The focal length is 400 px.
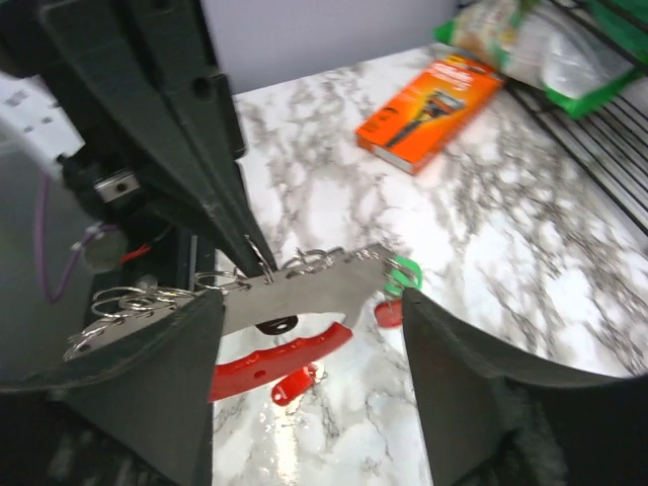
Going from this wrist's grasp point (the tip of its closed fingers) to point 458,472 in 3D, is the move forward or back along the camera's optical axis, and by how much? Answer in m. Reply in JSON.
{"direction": "back", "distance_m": 0.062}

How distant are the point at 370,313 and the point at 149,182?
272 mm

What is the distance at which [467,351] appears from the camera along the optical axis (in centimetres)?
8.6

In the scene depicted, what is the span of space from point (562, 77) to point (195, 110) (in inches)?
16.68

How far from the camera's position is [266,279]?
0.176m

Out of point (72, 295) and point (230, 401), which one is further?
point (72, 295)

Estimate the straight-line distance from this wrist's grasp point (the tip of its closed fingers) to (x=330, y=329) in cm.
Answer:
8.0

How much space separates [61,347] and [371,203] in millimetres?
398

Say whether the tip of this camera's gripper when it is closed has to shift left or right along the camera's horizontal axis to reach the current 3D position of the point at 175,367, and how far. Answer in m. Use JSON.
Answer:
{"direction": "left", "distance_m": 0.033}

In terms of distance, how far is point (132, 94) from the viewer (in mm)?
147

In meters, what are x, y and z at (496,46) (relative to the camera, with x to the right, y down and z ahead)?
(0.216, -0.253, 0.500)

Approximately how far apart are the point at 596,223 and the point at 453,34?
323mm

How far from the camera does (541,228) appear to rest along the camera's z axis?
42.1 cm

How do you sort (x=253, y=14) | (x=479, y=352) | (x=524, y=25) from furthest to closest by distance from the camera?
(x=253, y=14) → (x=524, y=25) → (x=479, y=352)

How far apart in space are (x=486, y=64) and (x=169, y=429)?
597 millimetres

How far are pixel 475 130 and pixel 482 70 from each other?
0.098 metres

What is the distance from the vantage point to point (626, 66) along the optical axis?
396mm

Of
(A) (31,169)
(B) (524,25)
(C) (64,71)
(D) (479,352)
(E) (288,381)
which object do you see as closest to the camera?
(D) (479,352)

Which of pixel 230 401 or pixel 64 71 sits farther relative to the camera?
pixel 230 401

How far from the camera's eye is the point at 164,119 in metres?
0.155

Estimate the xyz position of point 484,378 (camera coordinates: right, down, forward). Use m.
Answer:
(0.028, 0.024, 0.071)

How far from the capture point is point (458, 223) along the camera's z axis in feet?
1.455

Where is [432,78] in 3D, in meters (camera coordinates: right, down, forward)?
(0.147, -0.231, 0.548)

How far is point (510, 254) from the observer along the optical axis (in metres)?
0.411

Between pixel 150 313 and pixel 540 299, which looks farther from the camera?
pixel 540 299

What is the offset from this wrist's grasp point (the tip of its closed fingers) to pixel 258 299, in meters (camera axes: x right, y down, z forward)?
(-0.024, 0.005, 0.029)

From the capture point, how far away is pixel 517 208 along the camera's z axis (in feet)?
1.441
